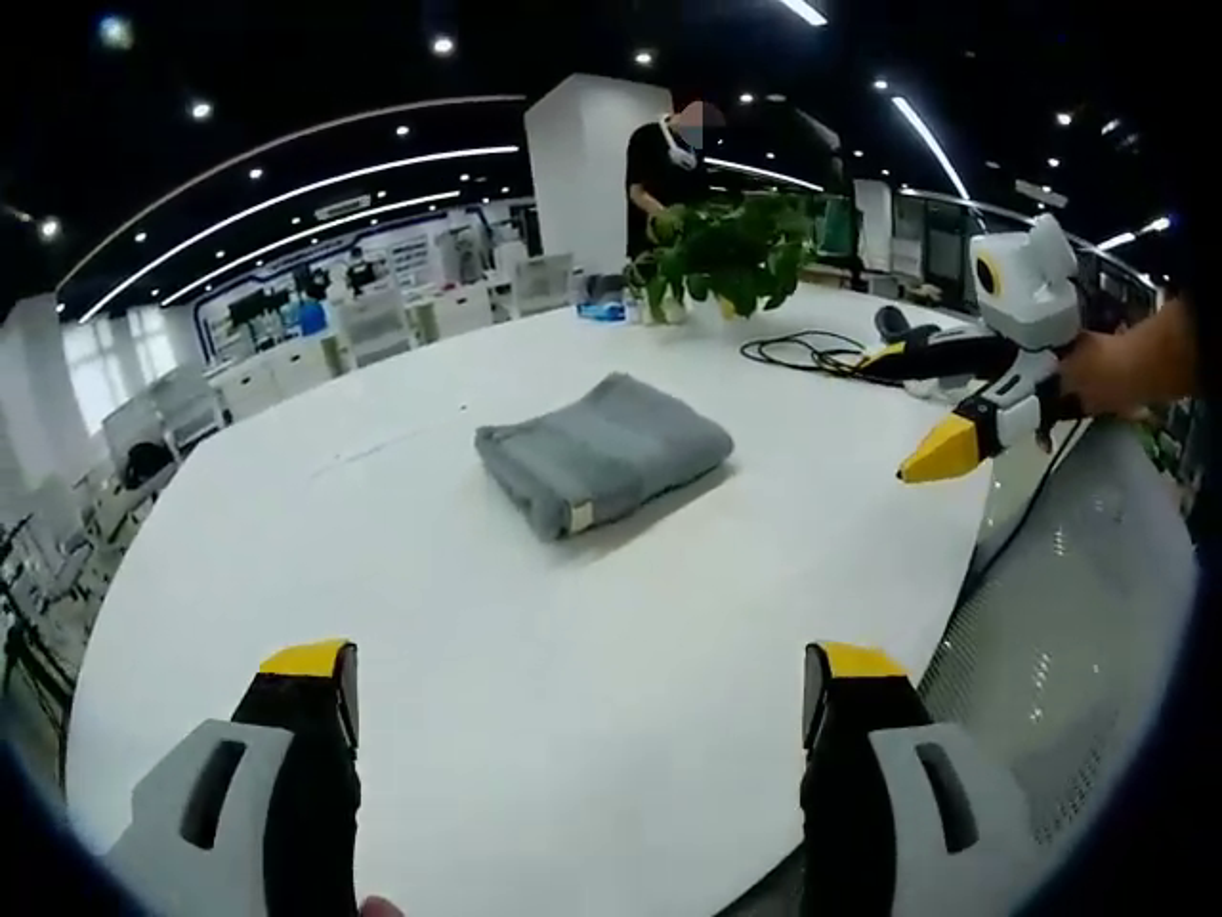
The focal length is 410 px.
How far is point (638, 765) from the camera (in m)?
0.16
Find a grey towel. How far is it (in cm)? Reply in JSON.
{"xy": [579, 467], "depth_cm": 32.2}
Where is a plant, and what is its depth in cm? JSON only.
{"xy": [739, 253], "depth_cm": 64.1}
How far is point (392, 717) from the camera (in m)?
0.18
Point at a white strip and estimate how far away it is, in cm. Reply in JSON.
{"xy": [447, 195], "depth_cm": 472.1}
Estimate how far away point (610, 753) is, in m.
0.16
